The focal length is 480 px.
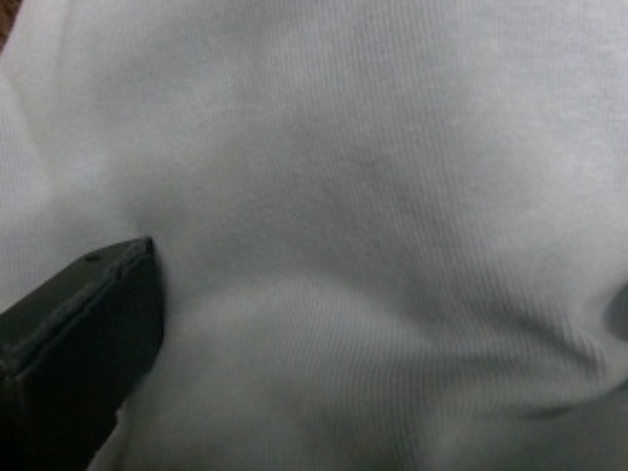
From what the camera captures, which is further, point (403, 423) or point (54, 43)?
point (54, 43)

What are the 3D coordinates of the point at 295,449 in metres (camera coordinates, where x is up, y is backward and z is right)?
(-0.037, -0.083, -0.003)

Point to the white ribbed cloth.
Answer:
(381,160)

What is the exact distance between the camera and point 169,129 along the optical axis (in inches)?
3.55

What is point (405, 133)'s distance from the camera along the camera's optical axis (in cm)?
7.3

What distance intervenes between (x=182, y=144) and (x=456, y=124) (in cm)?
4.9

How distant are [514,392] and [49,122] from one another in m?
0.099

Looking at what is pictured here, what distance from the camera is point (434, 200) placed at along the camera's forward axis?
0.236ft

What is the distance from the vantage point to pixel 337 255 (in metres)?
0.083

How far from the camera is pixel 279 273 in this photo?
8.7 cm

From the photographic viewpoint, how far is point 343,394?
3.12 inches

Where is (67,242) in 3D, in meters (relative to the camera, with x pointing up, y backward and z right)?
(-0.001, -0.096, -0.047)

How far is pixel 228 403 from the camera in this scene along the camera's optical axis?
0.087 meters

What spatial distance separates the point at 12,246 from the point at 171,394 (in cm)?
4.3

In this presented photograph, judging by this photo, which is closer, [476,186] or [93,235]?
[476,186]

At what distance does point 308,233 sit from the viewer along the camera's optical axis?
8.3 cm
